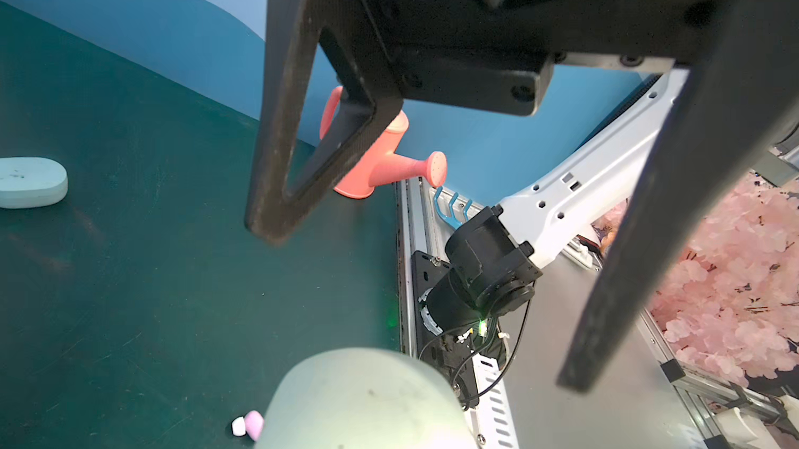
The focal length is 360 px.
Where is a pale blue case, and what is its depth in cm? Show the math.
Location: (21, 181)
Opposite edges: (19, 156), (22, 208)
Size in the image = sqrt((22 - 19)**2 + (208 - 156)**2) = 52 px
Actual size ~ 4.4 cm
Depth = focal length * actual size / size in the image = 360 * 4.4 / 52 = 30.5 cm
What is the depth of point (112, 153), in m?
0.383
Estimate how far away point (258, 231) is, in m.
0.101
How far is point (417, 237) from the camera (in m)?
0.531
